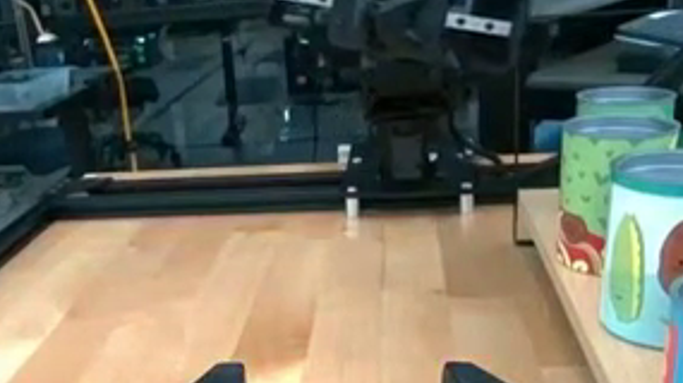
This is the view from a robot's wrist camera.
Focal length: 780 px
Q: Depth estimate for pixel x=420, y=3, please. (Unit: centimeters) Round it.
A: 55 cm
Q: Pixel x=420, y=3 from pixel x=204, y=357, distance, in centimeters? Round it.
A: 28 cm
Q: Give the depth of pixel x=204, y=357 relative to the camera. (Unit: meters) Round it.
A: 0.49 m
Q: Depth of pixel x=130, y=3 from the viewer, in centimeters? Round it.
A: 364 cm
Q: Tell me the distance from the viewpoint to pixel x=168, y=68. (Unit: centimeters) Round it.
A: 375 cm
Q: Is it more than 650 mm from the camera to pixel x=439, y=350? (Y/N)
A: N
